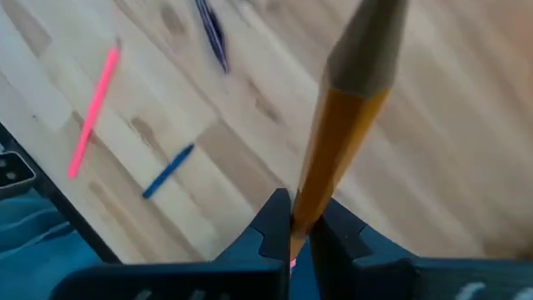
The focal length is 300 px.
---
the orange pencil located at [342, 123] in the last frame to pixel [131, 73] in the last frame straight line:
12.4 in
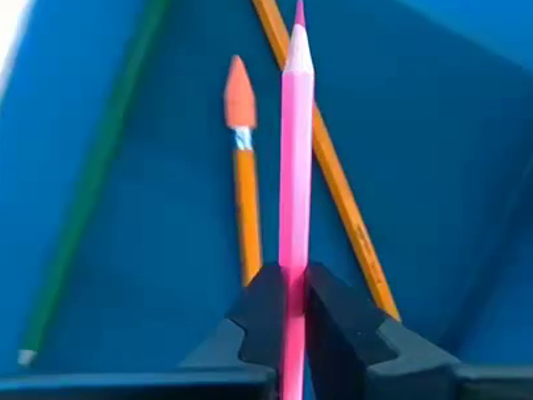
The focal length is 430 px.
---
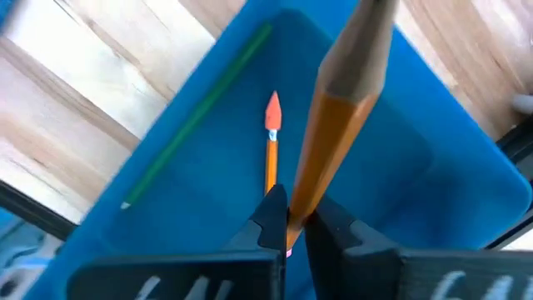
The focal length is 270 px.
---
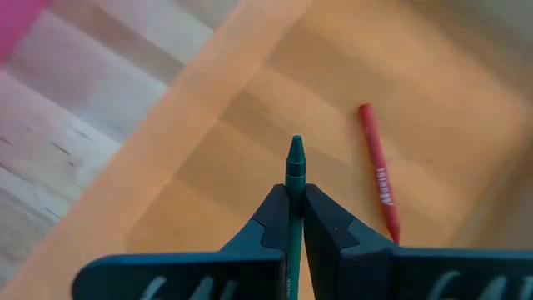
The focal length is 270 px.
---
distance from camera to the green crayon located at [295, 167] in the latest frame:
3.9 in
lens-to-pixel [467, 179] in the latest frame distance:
6.8 in
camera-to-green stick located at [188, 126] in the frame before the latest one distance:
7.4 in
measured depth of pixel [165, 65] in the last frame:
6.4 in
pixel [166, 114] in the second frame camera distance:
6.3 in
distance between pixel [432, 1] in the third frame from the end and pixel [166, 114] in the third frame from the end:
4.3 in
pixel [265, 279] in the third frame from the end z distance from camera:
3.7 in
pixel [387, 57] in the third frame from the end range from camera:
6.6 in
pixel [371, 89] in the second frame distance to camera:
6.6 in
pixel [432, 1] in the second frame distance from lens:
6.4 in
